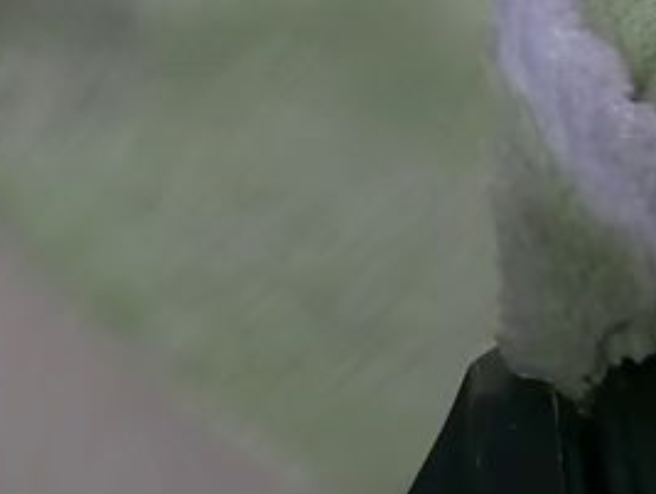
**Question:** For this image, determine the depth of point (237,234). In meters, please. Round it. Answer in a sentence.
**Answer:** Looking through the camera, point (237,234) is about 0.19 m away.

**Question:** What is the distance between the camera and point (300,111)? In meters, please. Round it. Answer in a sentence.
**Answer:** Point (300,111) lies at roughly 0.21 m from the camera.

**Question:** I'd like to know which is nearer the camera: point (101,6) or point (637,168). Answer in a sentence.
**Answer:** Weighing point (101,6) against point (637,168) for camera distance, the nearer is point (637,168).

